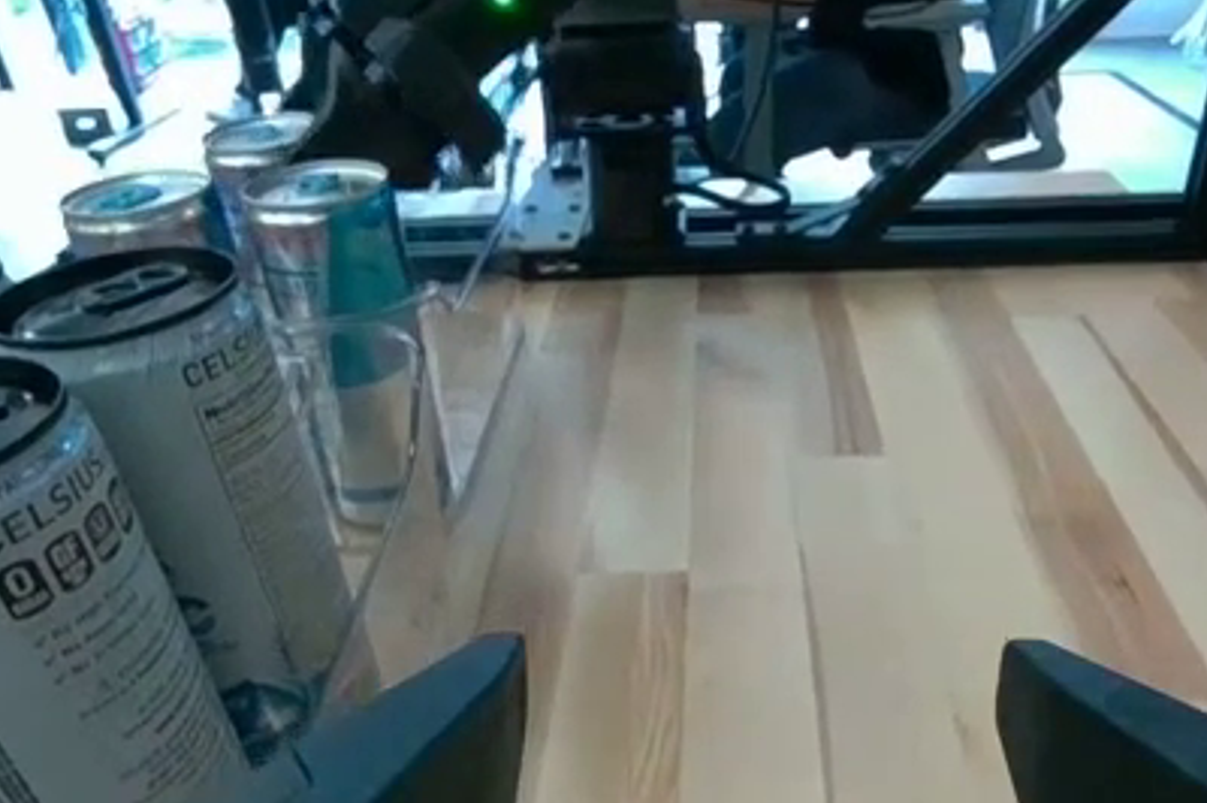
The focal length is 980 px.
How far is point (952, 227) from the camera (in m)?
0.625
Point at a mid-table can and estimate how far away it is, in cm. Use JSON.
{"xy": [131, 321], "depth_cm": 21.1}
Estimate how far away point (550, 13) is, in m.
0.411
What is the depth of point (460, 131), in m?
0.367
